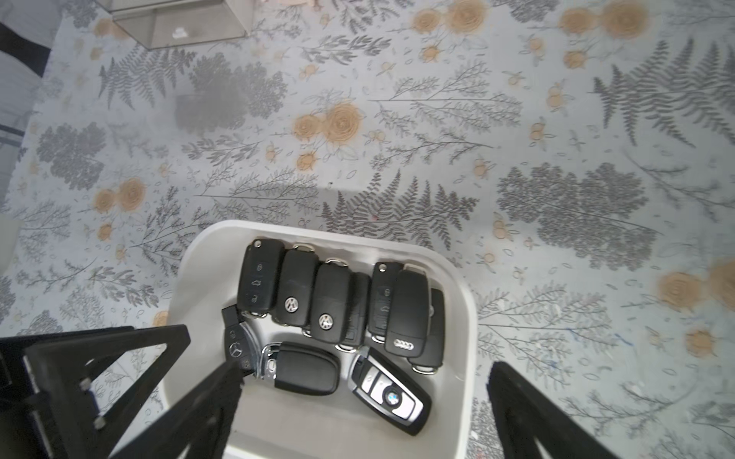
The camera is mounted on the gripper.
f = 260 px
distance from the car keys at pixel (307,373) to pixel (537,20) is roughly 40 cm
distance from the table at pixel (211,108) to the storage box at pixel (464,318) is roughly 36 cm
distance from pixel (460,362) to pixel (469,145) is roughly 19 cm
distance from pixel (231,444) to pixel (208,126) is roughly 31 cm
distance from pixel (226,335) to pixel (222,270) is roughly 6 cm
Seen from the camera, the car keys at pixel (307,373) lies at a depth of 24 cm.
The estimated depth of the table at pixel (211,108) from the camera is 32 cm.
